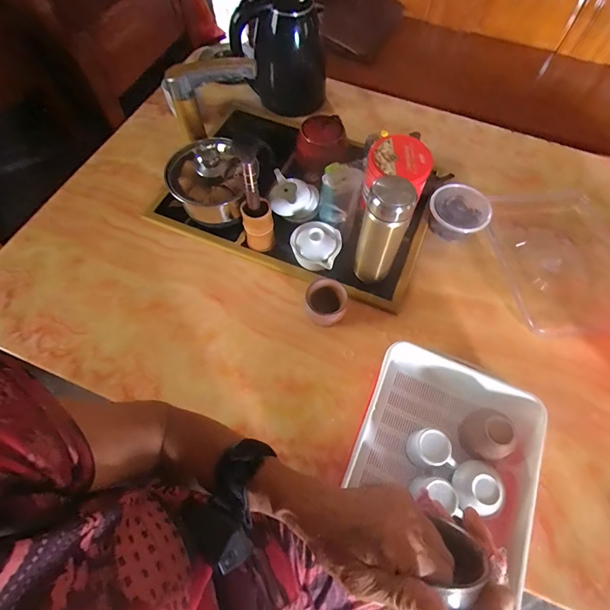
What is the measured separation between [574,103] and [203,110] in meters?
1.466

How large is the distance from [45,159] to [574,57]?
1.770m

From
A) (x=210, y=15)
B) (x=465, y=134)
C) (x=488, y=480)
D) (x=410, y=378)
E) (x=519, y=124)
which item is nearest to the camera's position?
(x=488, y=480)

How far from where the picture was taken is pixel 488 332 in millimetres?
613

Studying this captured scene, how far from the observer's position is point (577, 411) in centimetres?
55.3

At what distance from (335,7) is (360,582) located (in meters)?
1.246

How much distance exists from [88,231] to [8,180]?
618 millimetres

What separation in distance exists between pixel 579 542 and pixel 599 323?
1.123 ft

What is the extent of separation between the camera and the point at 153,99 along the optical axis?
0.721 metres

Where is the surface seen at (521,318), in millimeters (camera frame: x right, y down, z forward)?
(374, 22, 610)

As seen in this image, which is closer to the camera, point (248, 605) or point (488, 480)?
point (248, 605)

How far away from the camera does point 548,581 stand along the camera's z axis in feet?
1.534

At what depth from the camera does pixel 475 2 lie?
1215mm

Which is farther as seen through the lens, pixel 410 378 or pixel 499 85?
pixel 499 85

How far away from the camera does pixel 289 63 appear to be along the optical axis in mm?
730

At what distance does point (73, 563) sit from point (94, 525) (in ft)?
0.064

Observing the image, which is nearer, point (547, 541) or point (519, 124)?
point (547, 541)

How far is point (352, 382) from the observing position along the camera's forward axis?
573mm

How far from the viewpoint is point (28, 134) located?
3.111 ft

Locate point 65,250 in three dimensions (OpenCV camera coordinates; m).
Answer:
(-0.407, -0.093, 0.631)

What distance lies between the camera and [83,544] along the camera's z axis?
0.219m

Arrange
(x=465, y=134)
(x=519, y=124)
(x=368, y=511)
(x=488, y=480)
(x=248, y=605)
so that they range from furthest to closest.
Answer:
(x=519, y=124) > (x=465, y=134) > (x=488, y=480) > (x=248, y=605) > (x=368, y=511)

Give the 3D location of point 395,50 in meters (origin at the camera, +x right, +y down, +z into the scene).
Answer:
(0.302, -0.846, 1.178)
